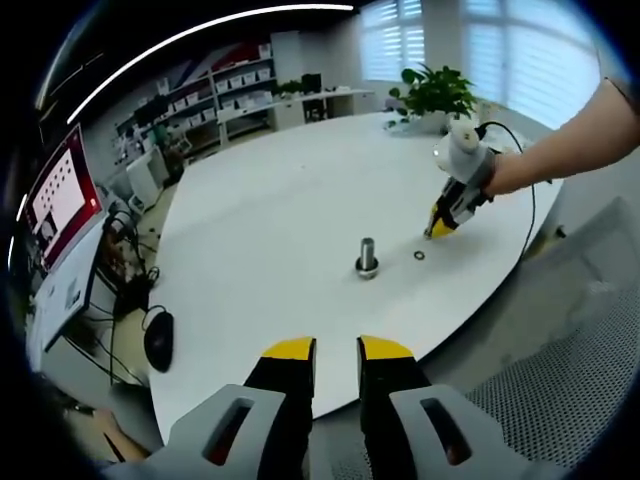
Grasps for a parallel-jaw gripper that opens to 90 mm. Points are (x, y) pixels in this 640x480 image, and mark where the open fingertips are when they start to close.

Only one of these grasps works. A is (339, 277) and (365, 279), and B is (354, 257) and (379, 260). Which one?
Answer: B

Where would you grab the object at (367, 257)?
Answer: [[353, 256], [380, 258]]

